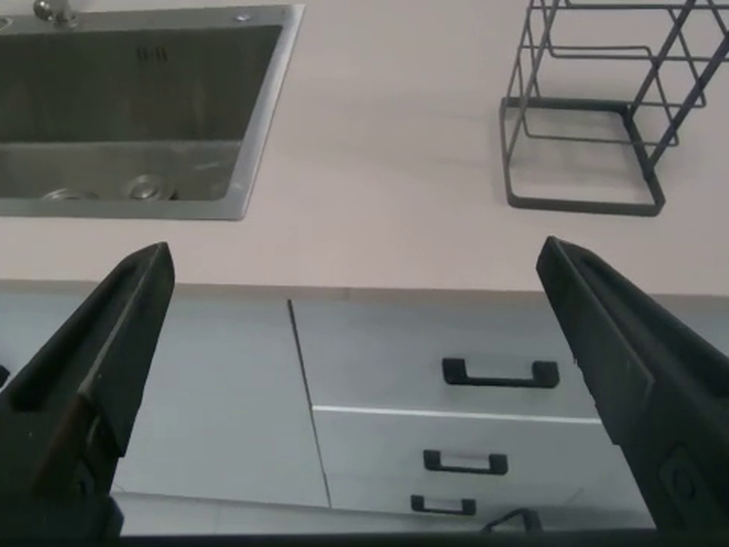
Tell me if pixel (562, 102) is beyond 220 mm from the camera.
Yes
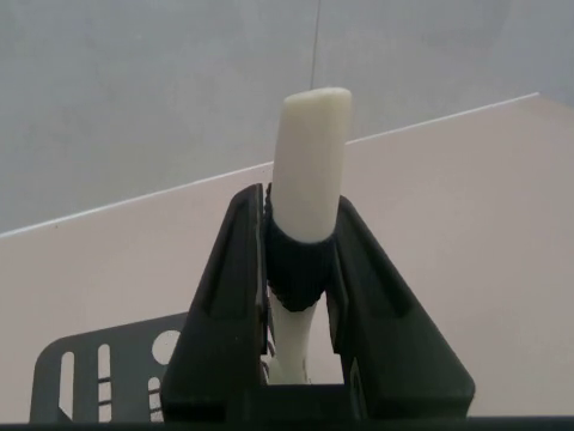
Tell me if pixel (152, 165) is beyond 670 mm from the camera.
No
